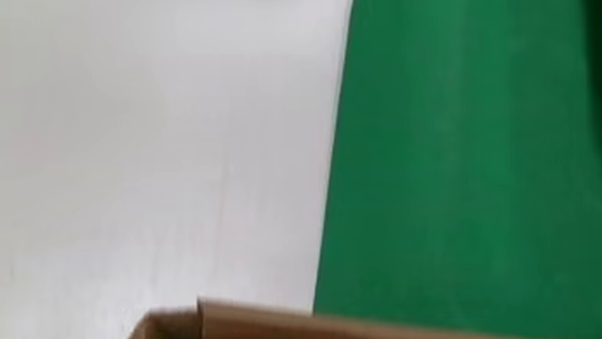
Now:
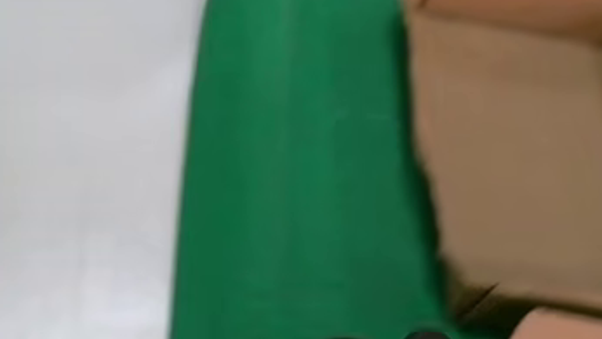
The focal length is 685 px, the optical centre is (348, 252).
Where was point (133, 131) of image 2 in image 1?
[287, 43]
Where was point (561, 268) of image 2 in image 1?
out of view
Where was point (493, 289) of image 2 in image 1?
out of view
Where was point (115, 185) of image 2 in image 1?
[266, 100]
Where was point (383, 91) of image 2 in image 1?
[568, 22]
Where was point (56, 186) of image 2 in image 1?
[202, 96]
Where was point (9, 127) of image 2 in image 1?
[154, 28]
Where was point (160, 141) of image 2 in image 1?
[317, 57]
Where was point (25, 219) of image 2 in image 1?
[166, 129]
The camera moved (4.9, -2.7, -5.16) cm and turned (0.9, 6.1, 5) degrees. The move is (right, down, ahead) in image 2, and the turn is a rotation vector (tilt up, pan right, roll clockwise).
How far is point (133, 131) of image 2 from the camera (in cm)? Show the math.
Same point in image 1: (287, 43)
Lens distortion: small
Without the rotation = (287, 43) rotated by (-0.9, -6.1, -5) degrees = (195, 61)
Disparity in y = 61 - 131 = -70 px
Pixels from centre = 61 - 252 = -191 px
Depth = (focal length * move down - pixels from centre * move ahead) / disparity = (685 * (-2.7) - (-191) * (-5.16)) / (-70) = (-1849.5 - 985.56) / (-70) = -2835.06 / (-70) = 40.5 cm
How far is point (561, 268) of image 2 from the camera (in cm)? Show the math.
Same point in image 1: out of view, so can't triangulate
Depth: about 43.2 cm
